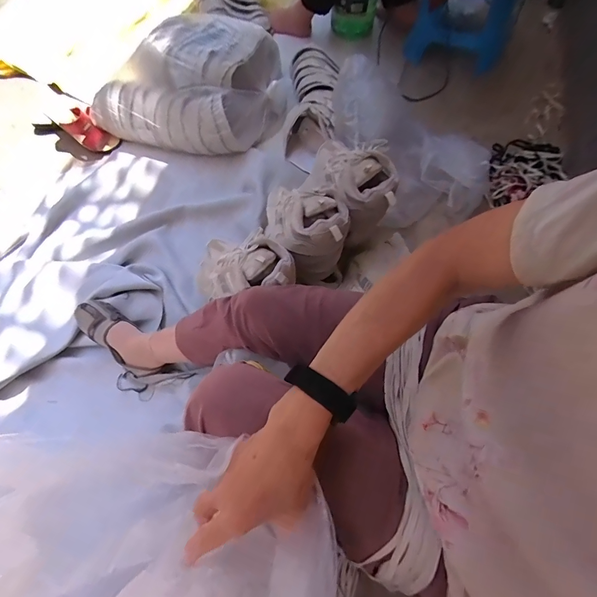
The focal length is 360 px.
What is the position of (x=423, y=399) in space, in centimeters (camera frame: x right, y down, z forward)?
(14.9, 12.1, 43.4)

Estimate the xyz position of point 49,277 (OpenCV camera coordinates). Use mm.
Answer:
(-611, -52, 894)

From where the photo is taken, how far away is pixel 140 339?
31.35 inches

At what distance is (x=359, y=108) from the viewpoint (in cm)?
93.8

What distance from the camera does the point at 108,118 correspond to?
1.098 m

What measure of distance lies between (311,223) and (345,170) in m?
0.127

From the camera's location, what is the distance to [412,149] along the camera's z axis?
100.4cm

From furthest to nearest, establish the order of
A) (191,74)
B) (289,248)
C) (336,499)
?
(191,74) → (289,248) → (336,499)

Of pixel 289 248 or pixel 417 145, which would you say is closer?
pixel 289 248

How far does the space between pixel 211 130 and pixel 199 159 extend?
0.339 feet

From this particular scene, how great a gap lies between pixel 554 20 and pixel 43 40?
6.352ft

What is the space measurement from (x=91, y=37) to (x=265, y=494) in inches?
70.73

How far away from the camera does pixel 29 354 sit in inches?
32.19

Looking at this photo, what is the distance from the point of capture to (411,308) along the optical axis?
323 millimetres

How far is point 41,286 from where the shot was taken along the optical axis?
88.6 cm

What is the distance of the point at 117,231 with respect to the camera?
3.159 feet

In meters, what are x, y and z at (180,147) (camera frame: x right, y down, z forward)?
(-0.357, -0.457, 1.100)

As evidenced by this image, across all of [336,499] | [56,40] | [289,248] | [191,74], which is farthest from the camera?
[56,40]

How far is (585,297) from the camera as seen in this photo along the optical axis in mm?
236

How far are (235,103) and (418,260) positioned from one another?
0.954 meters

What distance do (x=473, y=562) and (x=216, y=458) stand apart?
0.234m

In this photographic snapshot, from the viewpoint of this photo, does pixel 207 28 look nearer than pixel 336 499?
No

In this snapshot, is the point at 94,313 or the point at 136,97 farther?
the point at 136,97
